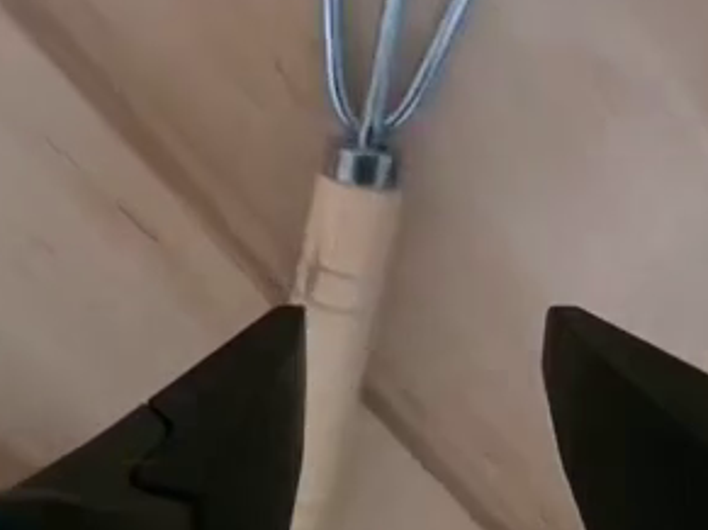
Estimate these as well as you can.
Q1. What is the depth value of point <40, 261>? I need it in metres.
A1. 0.160 metres

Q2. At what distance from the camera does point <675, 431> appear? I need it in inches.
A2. 2.8 inches

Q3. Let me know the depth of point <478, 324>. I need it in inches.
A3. 6.7 inches

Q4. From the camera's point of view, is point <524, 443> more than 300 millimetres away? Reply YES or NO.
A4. NO

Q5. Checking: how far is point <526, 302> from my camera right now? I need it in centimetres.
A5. 16.8 centimetres

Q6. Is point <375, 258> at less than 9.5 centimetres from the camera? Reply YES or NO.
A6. NO

